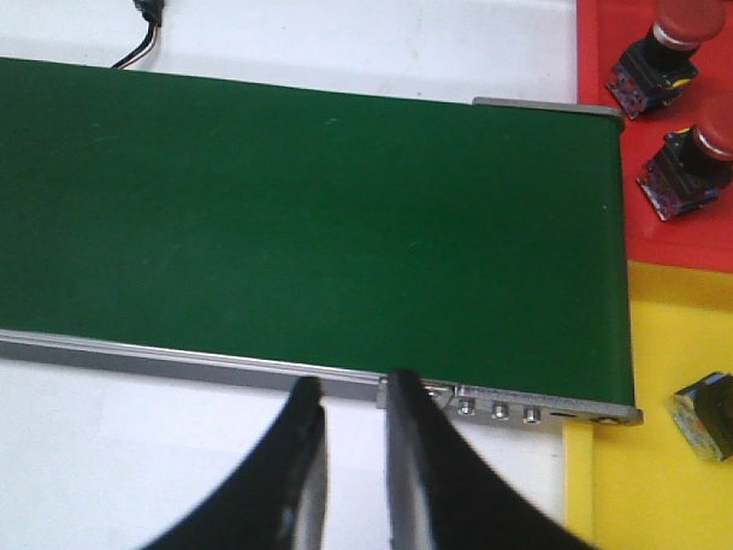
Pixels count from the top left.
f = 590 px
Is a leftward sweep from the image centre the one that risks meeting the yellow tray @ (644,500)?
No.
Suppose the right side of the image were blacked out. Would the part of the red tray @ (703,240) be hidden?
Yes.
